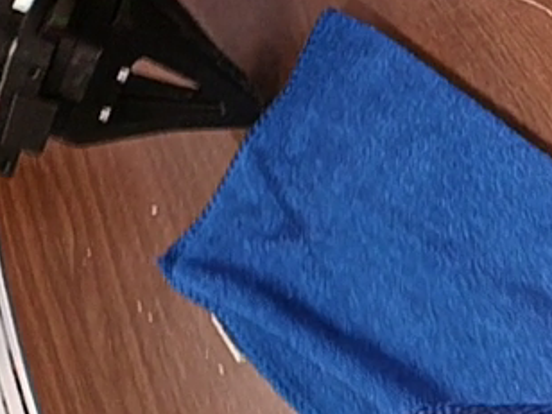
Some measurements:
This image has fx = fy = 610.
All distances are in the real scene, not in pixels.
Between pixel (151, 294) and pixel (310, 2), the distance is 0.157 m.
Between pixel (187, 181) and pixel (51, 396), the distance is 0.174 m.
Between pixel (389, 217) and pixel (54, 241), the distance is 0.233 m.
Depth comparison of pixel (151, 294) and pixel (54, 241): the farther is pixel (54, 241).
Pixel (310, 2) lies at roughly 0.252 m from the camera.
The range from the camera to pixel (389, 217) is 0.211 m.
